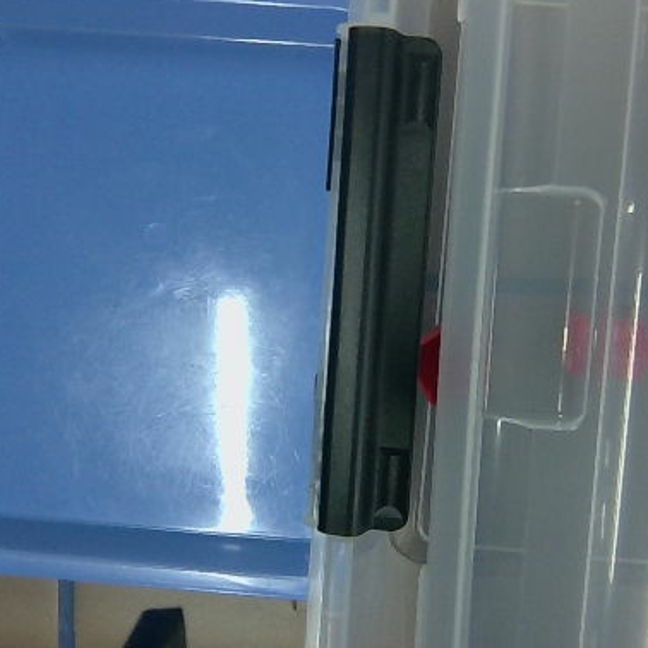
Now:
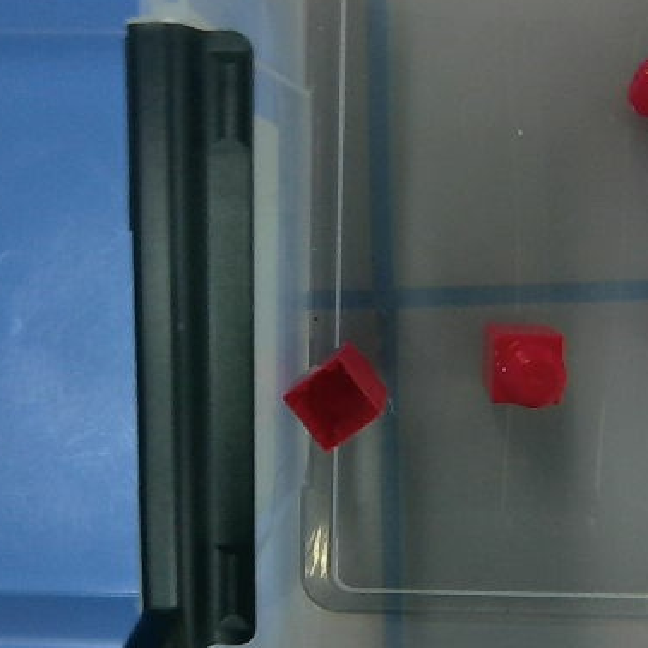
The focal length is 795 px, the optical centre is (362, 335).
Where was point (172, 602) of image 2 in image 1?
[345, 489]
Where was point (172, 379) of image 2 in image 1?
[359, 308]
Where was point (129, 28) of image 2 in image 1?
[350, 30]
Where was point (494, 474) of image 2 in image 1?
[567, 446]
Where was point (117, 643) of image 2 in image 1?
[224, 575]
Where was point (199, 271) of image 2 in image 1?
[388, 223]
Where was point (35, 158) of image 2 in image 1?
[187, 145]
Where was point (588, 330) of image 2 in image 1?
out of view
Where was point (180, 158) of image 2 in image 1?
[382, 133]
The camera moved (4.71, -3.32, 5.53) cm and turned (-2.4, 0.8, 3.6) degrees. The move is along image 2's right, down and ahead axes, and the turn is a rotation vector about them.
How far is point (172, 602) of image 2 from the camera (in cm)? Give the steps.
Same point in image 1: (345, 489)
Lens distortion: small
With the camera's turn undone = (345, 489) rotated by (2.4, -0.8, -3.6) degrees = (343, 456)
Shift in x = 343 - 172 = 171 px
Pixels from centre = 343 - 362 = -19 px
Depth = (focal length * move right - pixels from centre * move ahead) / shift = (795 * 4.71 - (-19) * 5.53) / 171 = (3744.45 - (-105.07)) / 171 = 3849.52 / 171 = 22.5 cm
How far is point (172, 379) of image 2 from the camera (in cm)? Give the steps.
Same point in image 1: (359, 308)
Lens distortion: small
With the camera's turn undone = (359, 308) rotated by (2.4, -0.8, -3.6) degrees = (345, 275)
Shift in x = 345 - 172 = 173 px
Pixels from centre = 345 - 362 = -17 px
Depth = (focal length * move right - pixels from centre * move ahead) / shift = (795 * 4.71 - (-17) * 5.53) / 173 = (3744.45 - (-94.01)) / 173 = 3838.46 / 173 = 22.2 cm
